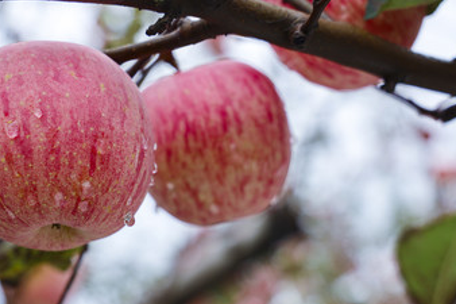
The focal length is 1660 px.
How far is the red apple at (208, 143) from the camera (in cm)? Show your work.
Opposite edges: (217, 60), (216, 224)
True size ≈ 6.2 cm
Size in pixels = √((217 - 216)² + (224 - 60)²) = 164 px
Distance from the camera = focal length × true size / size in pixels = 1660 × 6.2 / 164 = 62.8 cm
